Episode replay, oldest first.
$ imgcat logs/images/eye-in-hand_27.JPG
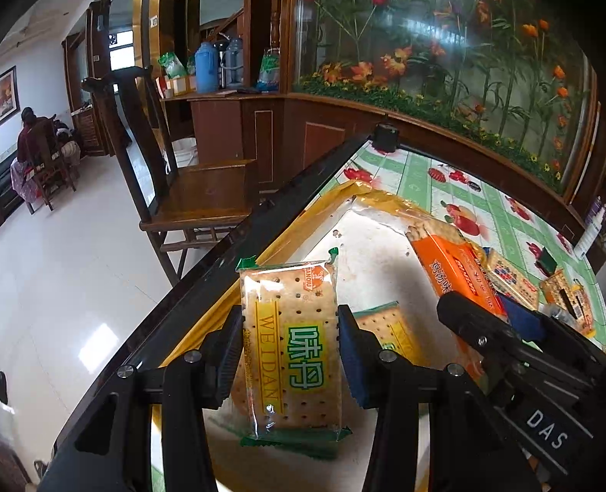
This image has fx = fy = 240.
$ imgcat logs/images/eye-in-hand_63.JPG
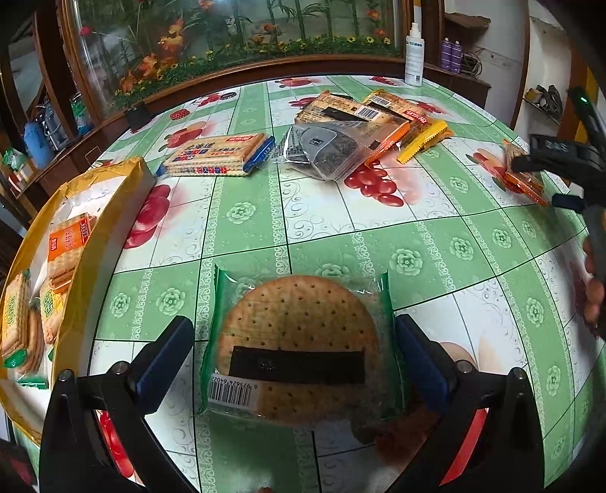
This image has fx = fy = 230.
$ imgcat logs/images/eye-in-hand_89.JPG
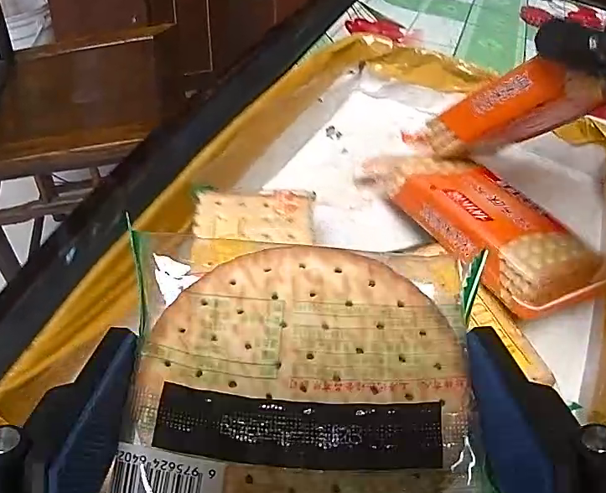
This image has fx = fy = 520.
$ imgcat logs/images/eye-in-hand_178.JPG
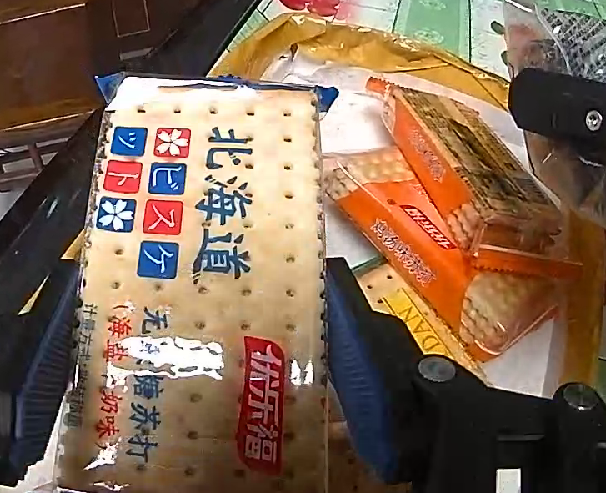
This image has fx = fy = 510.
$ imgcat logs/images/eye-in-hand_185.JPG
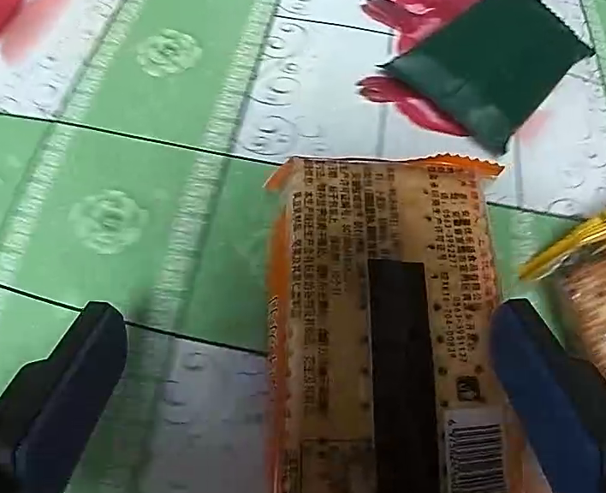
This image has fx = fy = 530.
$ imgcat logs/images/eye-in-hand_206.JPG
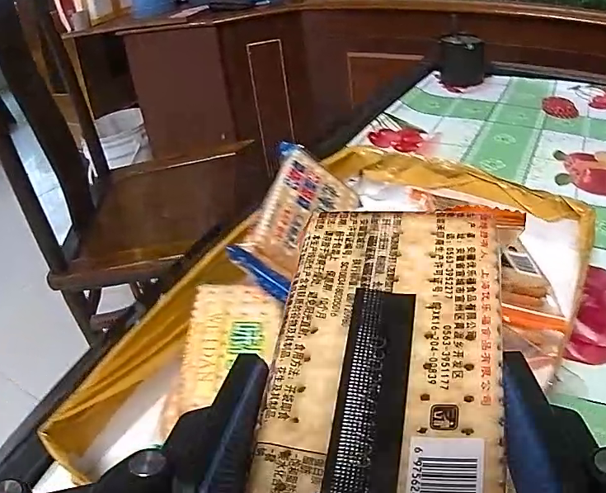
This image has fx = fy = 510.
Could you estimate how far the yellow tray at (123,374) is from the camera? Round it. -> 24 cm
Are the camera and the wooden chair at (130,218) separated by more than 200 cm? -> no
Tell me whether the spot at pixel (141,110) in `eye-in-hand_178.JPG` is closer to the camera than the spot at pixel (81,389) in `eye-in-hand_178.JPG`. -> no
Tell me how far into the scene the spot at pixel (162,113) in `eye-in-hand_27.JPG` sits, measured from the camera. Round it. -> 72 cm
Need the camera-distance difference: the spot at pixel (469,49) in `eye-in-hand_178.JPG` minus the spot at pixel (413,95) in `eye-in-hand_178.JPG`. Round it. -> 10 cm
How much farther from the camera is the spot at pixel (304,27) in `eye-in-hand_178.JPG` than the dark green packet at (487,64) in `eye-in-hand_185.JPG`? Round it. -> 9 cm
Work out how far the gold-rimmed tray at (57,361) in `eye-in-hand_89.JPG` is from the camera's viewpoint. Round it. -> 16 cm
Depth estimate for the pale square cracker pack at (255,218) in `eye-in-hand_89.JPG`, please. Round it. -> 20 cm
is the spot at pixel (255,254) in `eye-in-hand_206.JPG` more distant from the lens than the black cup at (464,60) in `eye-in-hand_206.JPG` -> no
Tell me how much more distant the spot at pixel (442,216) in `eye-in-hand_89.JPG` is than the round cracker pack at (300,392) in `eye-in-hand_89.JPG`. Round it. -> 11 cm
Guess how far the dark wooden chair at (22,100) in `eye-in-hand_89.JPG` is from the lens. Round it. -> 82 cm
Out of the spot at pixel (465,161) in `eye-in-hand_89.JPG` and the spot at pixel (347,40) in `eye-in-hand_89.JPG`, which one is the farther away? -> the spot at pixel (347,40) in `eye-in-hand_89.JPG`
